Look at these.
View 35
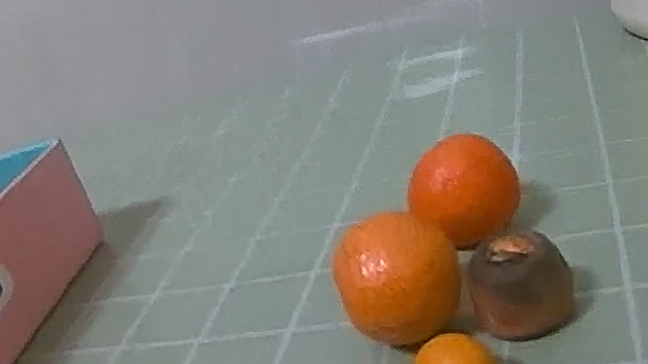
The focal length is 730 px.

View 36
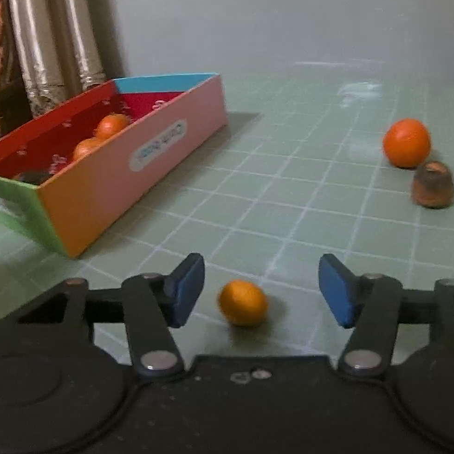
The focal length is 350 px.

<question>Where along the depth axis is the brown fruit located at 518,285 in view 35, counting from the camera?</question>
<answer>7.5 inches.</answer>
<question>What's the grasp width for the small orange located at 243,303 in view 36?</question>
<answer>It measures about 0.9 inches.</answer>
